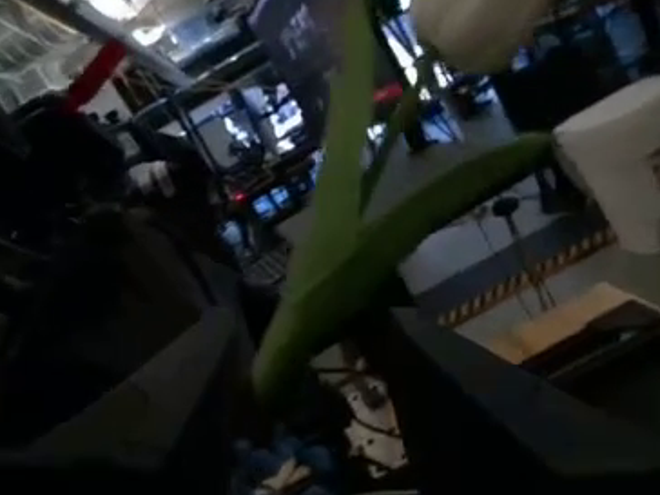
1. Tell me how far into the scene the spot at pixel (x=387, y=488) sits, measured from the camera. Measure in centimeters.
63.0cm
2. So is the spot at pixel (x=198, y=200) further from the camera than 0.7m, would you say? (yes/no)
no
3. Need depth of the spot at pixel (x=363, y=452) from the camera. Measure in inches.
26.2in
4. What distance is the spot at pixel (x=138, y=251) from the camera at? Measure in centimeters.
18.4cm
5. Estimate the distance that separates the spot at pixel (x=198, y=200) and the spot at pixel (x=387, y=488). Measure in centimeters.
35.7cm
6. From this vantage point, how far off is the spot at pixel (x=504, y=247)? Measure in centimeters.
326.9cm
